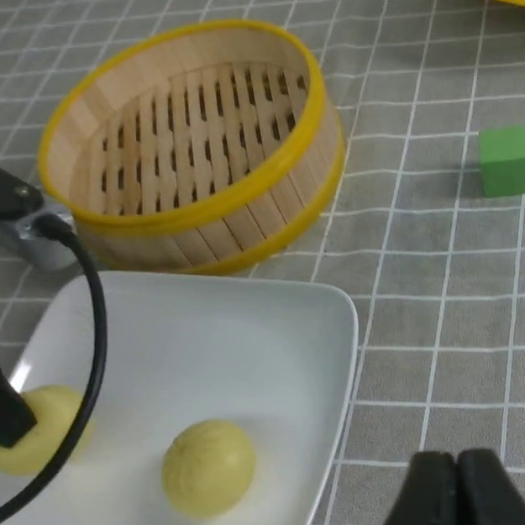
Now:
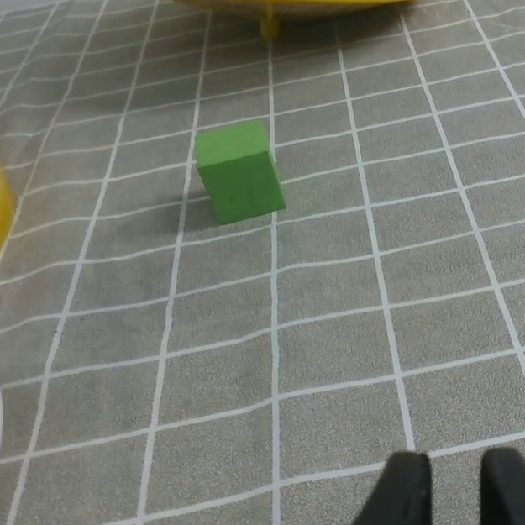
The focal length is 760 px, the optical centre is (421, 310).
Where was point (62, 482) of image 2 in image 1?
[383, 370]
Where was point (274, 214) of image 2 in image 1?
[523, 196]
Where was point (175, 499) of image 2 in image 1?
[448, 397]
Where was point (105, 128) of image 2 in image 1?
[407, 83]
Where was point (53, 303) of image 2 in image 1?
[376, 241]
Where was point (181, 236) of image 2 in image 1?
[458, 202]
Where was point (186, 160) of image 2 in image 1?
[465, 130]
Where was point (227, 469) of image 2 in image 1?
[478, 387]
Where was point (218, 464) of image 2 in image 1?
[473, 383]
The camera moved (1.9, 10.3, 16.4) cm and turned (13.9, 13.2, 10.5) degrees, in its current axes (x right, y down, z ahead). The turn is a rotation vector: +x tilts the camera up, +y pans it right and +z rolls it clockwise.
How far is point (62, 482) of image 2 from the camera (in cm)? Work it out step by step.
Same point in image 1: (383, 370)
Lens distortion: small
Corrected for the turn = (383, 370) rotated by (-13.9, -13.2, -10.5) degrees = (226, 593)
Parallax in x = 226 - 62 = 164 px
Pixels from centre = 226 - 421 = -195 px
Depth = (focal length * move right - pixels from centre * move ahead) / parallax = (760 * 1.9 - (-195) * 16.4) / 164 = (1444 - (-3198)) / 164 = 4642 / 164 = 28.3 cm
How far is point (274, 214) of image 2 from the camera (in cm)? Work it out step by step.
Same point in image 1: (523, 196)
Lens distortion: small
Corrected for the turn = (523, 196) rotated by (-13.9, -13.2, -10.5) degrees = (342, 381)
Parallax in y = 381 - 214 = 167 px
Pixels from centre = 381 - 310 = 71 px
Depth = (focal length * move down - pixels from centre * move ahead) / parallax = (760 * 10.3 - 71 * 16.4) / 167 = (7828 - 1164.4) / 167 = 6663.6 / 167 = 39.9 cm
